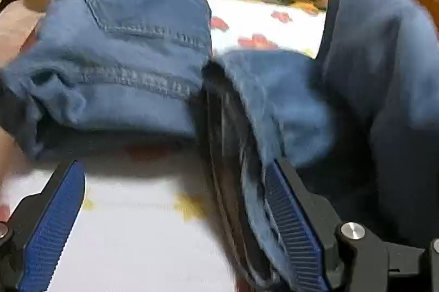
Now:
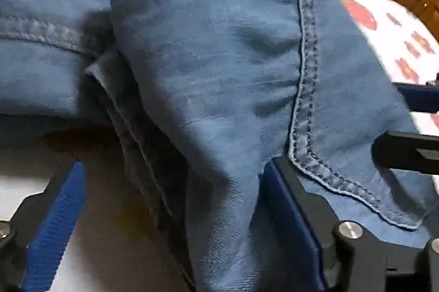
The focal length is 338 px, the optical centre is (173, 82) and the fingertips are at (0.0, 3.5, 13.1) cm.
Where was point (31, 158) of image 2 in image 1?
[119, 163]
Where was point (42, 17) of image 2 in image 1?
[127, 67]
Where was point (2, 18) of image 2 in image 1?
[100, 68]
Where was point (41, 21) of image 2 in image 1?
[127, 70]
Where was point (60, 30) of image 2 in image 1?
[140, 76]
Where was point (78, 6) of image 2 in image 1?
[150, 59]
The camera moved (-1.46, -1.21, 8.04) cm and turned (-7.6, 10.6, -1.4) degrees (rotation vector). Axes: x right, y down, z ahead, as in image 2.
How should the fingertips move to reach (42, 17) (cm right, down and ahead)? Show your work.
In image 1: (127, 67)
Lens distortion: too large to triangulate
Depth ≈ 14.6 cm
Right of the camera ≈ -6.1 cm
Down from the camera ≈ -3.0 cm
From the fingertips = (right, down, depth) - fingertips = (-6.1, -3.0, 14.6) - (0.0, 3.5, 13.1) = (-6.1, -6.5, 1.5) cm
Between the fingers? no
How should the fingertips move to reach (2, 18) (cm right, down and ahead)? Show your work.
In image 1: (100, 68)
Lens distortion: too large to triangulate
Depth ≈ 13.9 cm
Right of the camera ≈ -7.9 cm
Down from the camera ≈ -2.9 cm
From the fingertips = (right, down, depth) - fingertips = (-7.9, -2.9, 13.9) - (0.0, 3.5, 13.1) = (-7.9, -6.4, 0.8) cm
Between the fingers? no
